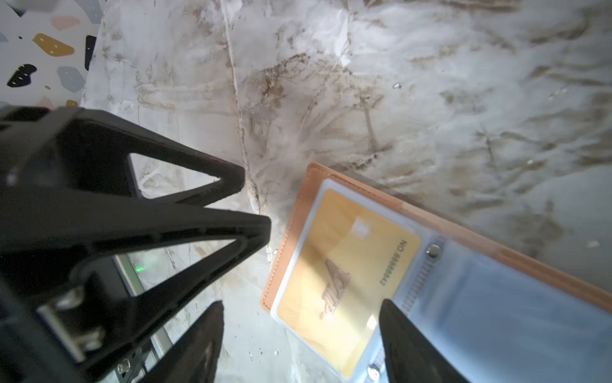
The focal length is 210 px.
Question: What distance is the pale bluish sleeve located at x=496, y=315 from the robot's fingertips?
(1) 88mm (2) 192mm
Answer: 1

